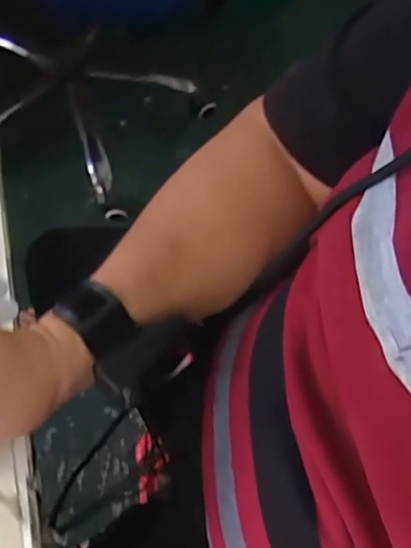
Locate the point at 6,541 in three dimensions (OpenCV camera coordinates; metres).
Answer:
(-0.129, 0.173, 0.328)

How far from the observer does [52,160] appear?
1.29m

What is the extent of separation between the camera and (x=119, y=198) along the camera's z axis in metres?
1.31

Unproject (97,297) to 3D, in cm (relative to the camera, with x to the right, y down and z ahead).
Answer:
(-7.2, 1.6, 35.2)

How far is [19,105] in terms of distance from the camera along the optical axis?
125.7 cm

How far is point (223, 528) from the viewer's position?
0.35m

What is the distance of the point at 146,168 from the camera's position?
1.34 metres

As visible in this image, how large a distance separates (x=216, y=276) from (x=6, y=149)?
1.02 meters

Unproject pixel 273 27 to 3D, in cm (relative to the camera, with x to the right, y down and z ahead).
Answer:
(15.3, -61.1, 151.6)

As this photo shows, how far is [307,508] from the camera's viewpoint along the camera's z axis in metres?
0.37

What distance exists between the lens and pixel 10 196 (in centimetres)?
122.3

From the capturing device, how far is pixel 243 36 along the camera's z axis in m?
1.48

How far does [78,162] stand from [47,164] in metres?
0.07

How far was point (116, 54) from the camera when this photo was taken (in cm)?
131.9
